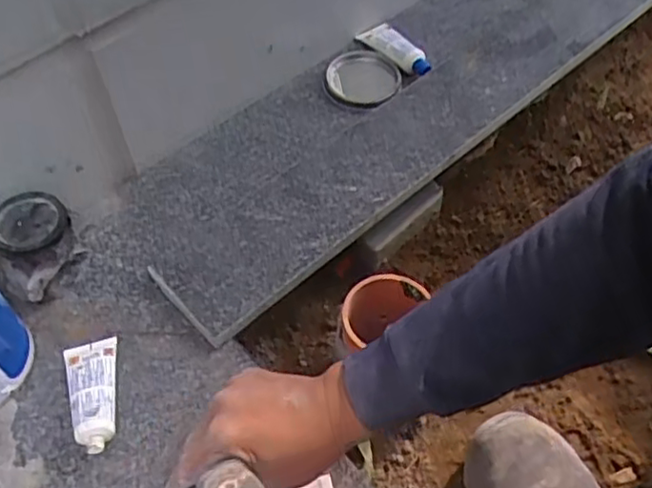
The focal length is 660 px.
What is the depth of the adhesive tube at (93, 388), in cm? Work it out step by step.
Edges: (89, 343), (89, 454)
Real span ≈ 9.1 cm
Apparent span = 454 - 343 = 111 px
Distance = focal length * real span / apparent span = 660 * 9.1 / 111 = 54.1 cm
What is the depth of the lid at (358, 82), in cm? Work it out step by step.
Edges: (323, 80), (401, 79)
Real span ≈ 9.0 cm
Apparent span = sqrt((401 - 323)^2 + (80 - 79)^2) = 78 px
Distance = focal length * real span / apparent span = 660 * 9.0 / 78 = 76.2 cm
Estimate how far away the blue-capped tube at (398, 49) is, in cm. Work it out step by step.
Edges: (367, 30), (428, 71)
Real span ≈ 8.7 cm
Apparent span = sqrt((428 - 367)^2 + (71 - 30)^2) = 73 px
Distance = focal length * real span / apparent span = 660 * 8.7 / 73 = 78.7 cm
